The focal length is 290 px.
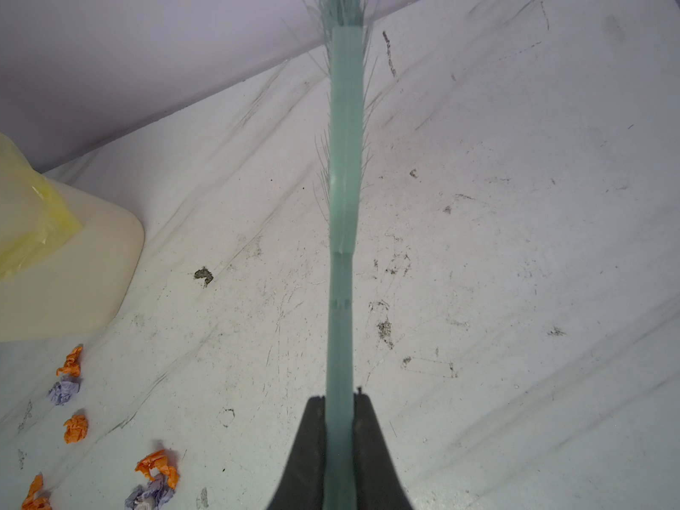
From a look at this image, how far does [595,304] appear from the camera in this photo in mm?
262

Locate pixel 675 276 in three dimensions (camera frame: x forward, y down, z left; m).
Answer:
(0.249, 0.017, -0.287)

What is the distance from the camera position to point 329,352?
0.300 feet

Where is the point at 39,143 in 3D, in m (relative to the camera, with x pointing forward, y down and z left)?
(0.514, -0.193, 0.557)

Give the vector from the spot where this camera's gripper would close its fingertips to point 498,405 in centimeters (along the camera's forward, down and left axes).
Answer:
(17.4, 8.2, -14.8)

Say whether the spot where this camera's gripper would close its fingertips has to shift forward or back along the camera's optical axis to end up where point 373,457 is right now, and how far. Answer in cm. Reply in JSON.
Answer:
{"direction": "back", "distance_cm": 2.7}

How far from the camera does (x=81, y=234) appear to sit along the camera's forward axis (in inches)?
13.58

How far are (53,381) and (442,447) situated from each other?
56.5cm

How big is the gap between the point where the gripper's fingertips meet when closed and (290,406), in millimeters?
262

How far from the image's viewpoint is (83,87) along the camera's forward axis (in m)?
0.43

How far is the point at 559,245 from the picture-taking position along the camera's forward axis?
0.912 feet

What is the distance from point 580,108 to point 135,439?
0.64 m

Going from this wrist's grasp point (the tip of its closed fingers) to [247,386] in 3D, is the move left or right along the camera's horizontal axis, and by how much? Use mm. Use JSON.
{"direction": "left", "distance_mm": 109}

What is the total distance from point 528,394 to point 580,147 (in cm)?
23.1

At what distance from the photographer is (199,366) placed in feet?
1.21

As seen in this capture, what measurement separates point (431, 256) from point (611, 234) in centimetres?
15.9

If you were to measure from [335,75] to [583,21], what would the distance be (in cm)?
39.0

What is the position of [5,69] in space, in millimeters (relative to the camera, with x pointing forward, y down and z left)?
(390, -246, 473)

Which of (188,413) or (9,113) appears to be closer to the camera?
(188,413)

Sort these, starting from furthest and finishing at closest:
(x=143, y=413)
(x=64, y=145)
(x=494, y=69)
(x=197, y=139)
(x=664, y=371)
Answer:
(x=64, y=145), (x=197, y=139), (x=143, y=413), (x=494, y=69), (x=664, y=371)

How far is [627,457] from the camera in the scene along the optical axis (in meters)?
0.24

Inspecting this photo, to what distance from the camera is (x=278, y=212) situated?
376mm

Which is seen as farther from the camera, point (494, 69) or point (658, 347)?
point (494, 69)

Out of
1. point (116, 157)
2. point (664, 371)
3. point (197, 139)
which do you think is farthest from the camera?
point (116, 157)

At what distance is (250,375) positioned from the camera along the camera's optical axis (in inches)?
13.65

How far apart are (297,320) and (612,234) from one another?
1.063 ft

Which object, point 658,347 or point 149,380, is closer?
point 658,347
